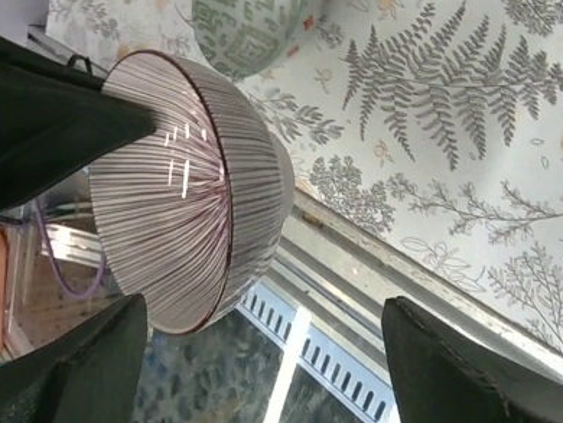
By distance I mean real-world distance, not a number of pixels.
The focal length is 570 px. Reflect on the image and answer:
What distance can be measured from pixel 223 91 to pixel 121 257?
0.104 metres

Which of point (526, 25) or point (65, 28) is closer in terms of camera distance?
point (526, 25)

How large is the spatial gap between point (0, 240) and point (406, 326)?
36.28 inches

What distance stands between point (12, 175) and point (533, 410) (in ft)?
0.755

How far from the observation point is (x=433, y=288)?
375 millimetres

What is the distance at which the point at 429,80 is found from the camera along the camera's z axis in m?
0.364

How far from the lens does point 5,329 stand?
0.969m

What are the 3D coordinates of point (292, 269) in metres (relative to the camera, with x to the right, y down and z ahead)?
(0.009, 0.047, 0.465)

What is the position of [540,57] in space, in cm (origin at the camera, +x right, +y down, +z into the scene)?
(14.4, -8.6, 31.5)

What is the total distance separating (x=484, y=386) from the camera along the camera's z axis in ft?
0.264

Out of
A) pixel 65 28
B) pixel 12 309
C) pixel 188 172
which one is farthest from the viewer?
pixel 12 309

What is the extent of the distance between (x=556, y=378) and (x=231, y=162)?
0.421 feet

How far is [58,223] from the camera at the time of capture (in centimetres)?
78.8

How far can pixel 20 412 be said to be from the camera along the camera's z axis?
76mm

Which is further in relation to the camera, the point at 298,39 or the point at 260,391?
the point at 260,391

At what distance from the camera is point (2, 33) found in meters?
0.772

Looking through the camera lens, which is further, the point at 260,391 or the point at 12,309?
the point at 12,309

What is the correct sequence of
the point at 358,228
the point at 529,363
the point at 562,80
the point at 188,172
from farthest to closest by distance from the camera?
the point at 358,228
the point at 562,80
the point at 188,172
the point at 529,363

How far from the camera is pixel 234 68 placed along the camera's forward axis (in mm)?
422

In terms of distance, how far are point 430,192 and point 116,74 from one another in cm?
21.9

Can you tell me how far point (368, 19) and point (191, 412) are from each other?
41.9 centimetres

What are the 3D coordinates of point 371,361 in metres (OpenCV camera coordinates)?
(0.065, 0.109, 0.414)

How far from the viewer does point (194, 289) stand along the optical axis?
0.240 meters
